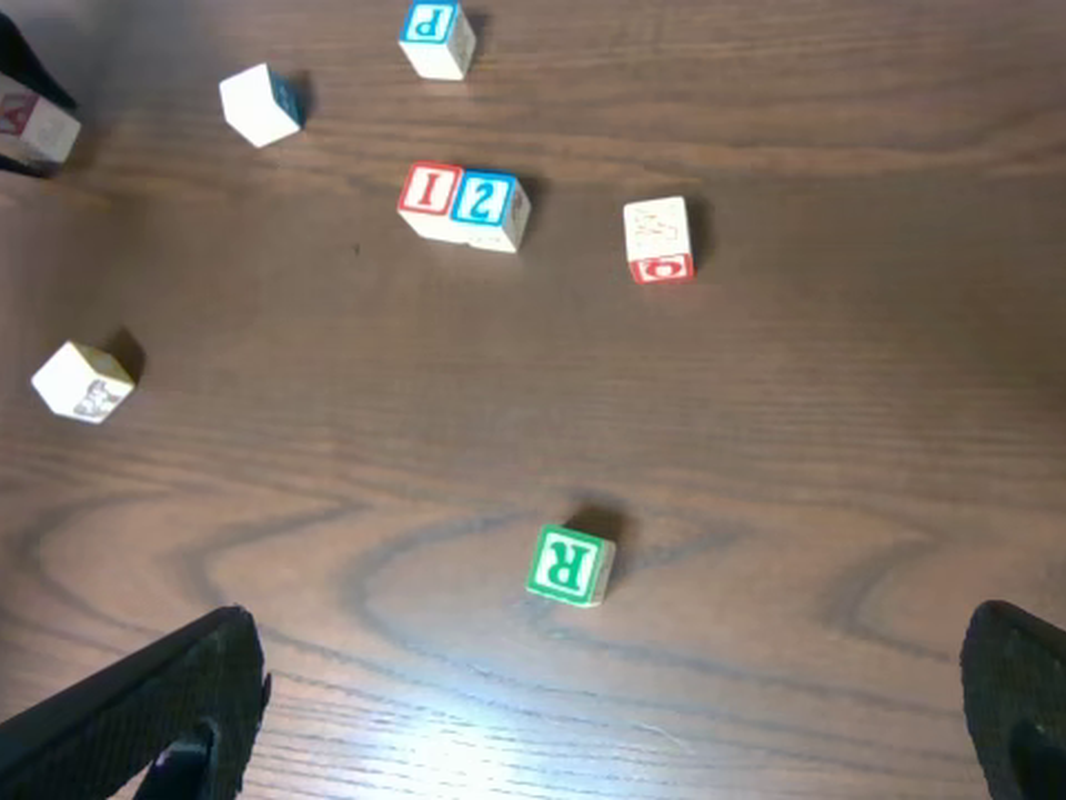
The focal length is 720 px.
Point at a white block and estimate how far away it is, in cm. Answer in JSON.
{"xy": [83, 381], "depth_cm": 38.9}
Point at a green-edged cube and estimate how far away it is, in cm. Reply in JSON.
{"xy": [571, 565], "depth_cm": 31.3}
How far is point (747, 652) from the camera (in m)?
0.32
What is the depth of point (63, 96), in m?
0.46
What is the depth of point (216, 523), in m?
0.39
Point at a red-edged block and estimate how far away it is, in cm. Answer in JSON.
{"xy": [434, 178], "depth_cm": 37.6}
